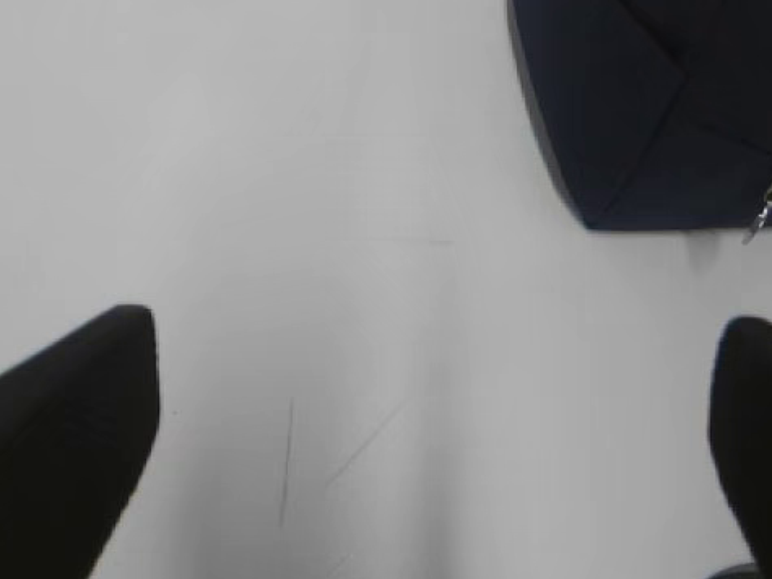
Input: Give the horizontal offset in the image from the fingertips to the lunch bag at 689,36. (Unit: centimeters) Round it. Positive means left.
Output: -9
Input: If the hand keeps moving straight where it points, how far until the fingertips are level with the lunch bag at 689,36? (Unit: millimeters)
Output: 193
